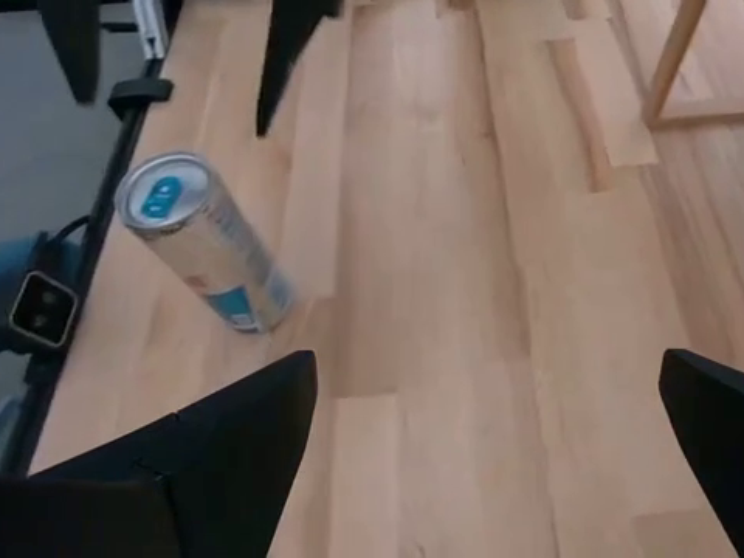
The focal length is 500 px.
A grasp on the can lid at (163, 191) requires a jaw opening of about 5 cm.
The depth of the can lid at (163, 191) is 26 cm.
